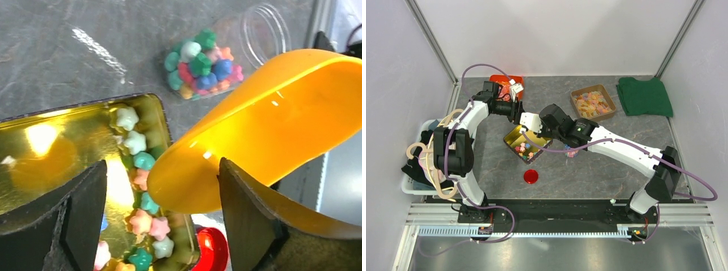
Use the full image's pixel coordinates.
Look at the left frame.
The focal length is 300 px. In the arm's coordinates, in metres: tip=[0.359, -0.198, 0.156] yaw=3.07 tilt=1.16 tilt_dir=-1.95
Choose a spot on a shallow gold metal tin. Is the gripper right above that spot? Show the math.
Shallow gold metal tin: at (10, 166)
Spot straight below the gripper: (162, 167)
Gap right in the picture ≈ -0.052 m
Gap up in the picture ≈ 0.006 m
Picture right, in the arm's axes = (cos(yaw), sin(yaw)) = (cos(3.07), sin(3.07)) = (-0.997, 0.072)
Picture up, in the arm's axes = (-sin(yaw), cos(yaw)) = (-0.072, -0.997)
Move = gap right * picture right + gap up * picture up = -0.052 * (-0.997, 0.072) + 0.006 * (-0.072, -0.997) = (0.051, -0.010) m
Goal = tip + move = (0.359, -0.198) + (0.051, -0.010) = (0.410, -0.208) m
Length of the move = sqrt(0.051^2 + (-0.010)^2) = 0.052 m
Lined up (within 0.02 m)? 0.052 >= 0.02, so no
